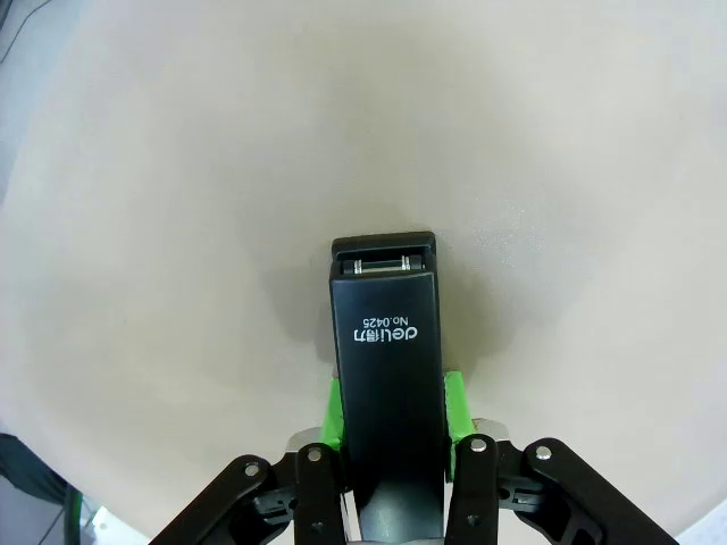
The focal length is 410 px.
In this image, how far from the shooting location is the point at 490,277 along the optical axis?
0.14m

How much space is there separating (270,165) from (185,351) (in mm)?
84

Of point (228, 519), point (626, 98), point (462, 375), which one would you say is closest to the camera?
point (228, 519)

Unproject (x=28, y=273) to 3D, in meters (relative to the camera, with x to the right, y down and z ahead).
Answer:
(-0.159, -0.010, 0.144)

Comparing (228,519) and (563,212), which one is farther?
(563,212)

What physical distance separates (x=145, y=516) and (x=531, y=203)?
282 millimetres

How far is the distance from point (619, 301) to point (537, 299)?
0.04m

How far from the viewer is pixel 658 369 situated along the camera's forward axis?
14.8 centimetres

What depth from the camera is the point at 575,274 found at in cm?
13.2

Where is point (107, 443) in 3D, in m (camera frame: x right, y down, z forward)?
(-0.147, 0.083, 0.186)

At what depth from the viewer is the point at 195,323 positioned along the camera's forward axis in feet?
0.49

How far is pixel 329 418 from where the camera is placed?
0.12m

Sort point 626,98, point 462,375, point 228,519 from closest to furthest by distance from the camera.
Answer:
point 228,519
point 626,98
point 462,375

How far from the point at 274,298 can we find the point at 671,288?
15.3 cm

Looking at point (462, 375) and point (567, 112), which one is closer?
point (567, 112)

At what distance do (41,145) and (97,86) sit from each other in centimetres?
3.8

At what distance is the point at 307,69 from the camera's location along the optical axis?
0.11 m

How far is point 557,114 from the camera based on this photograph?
111 millimetres

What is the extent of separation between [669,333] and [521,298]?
74 millimetres

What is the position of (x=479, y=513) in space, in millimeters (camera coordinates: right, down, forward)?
(23, 47, 78)

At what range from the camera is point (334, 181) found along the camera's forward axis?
12.4 cm

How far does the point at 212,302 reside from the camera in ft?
0.47
